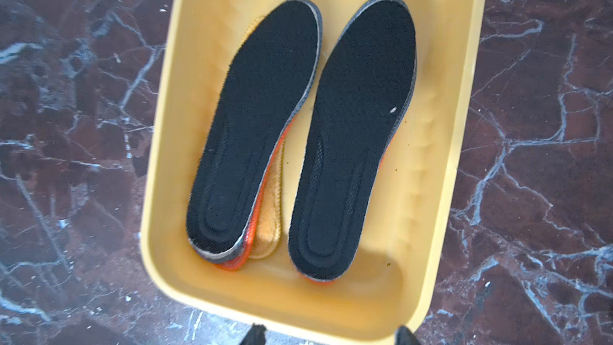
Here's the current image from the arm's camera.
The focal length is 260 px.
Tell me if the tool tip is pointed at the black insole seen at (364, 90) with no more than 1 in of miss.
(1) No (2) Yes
(1) No

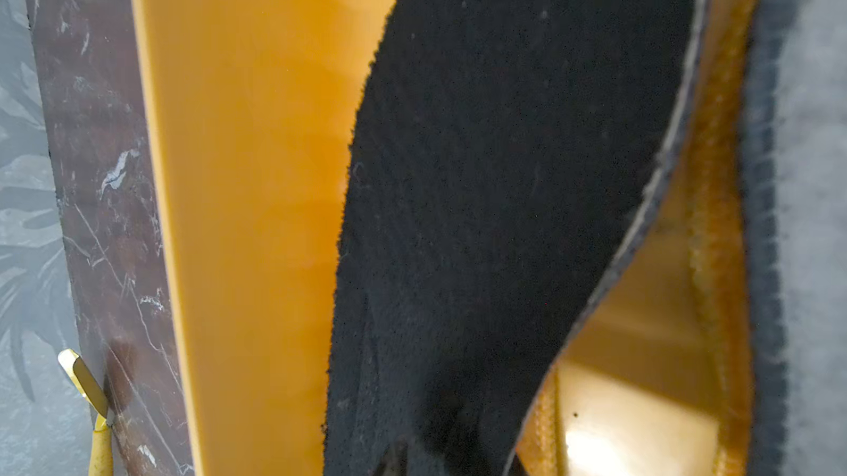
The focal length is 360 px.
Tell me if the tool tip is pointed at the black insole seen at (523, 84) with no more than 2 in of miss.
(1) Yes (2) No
(2) No

